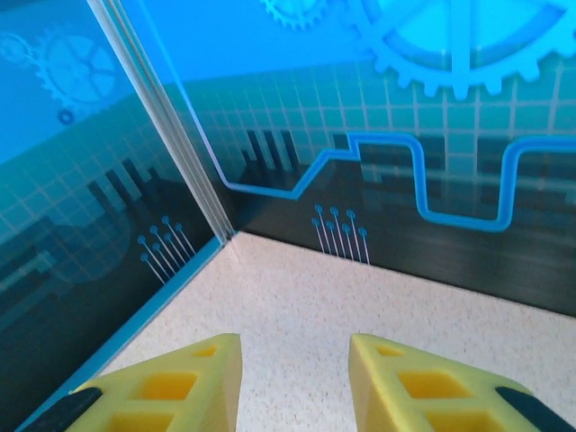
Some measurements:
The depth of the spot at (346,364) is 0.570 metres.
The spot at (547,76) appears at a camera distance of 0.364 metres.
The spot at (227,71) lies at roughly 0.622 metres from the camera.
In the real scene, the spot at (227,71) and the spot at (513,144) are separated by 0.464 metres, point to point.
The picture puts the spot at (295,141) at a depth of 0.634 metres.
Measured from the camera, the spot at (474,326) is 0.556 metres away.
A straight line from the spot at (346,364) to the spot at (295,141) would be 0.390 metres long.
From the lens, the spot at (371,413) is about 0.069 metres away.
